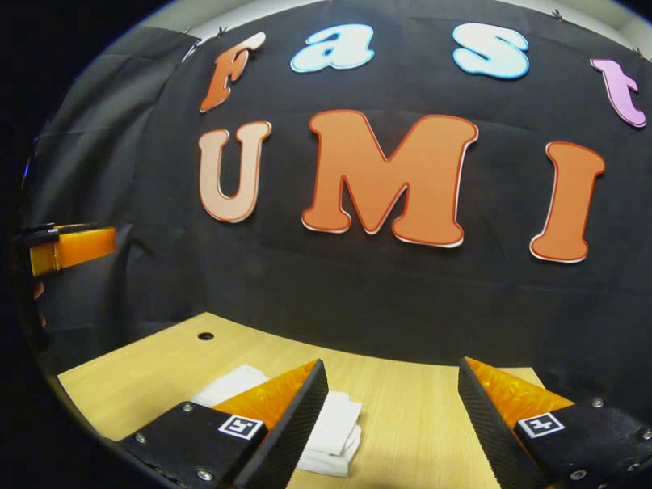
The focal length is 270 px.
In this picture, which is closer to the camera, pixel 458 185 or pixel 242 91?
pixel 458 185

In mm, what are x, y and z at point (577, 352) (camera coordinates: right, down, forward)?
(664, 348, 395)

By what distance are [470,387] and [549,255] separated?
500 millimetres

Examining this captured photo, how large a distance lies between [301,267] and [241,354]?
32.5 cm

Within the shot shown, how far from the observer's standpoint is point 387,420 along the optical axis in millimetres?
387

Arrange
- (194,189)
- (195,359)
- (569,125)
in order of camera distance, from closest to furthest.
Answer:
1. (569,125)
2. (195,359)
3. (194,189)

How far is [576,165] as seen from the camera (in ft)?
1.096

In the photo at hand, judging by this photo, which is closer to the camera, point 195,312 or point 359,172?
point 359,172

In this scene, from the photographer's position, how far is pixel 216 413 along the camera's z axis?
77mm

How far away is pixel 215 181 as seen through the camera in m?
0.721

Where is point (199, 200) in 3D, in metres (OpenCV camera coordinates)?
(-0.420, -0.157, 0.762)

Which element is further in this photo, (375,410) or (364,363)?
(364,363)

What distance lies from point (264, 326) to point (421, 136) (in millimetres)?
729

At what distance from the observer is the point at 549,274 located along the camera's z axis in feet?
1.333

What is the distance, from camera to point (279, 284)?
2.278 ft

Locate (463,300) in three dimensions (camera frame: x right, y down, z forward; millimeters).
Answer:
(301, 143, 506)

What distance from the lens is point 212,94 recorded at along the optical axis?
2.313 ft

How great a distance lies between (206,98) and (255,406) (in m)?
1.008

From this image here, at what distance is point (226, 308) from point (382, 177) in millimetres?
679

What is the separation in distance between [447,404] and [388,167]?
1.982 feet

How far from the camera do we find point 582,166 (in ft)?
1.073

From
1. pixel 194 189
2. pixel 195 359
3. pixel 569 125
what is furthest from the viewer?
pixel 194 189

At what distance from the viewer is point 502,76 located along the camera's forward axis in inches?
14.55
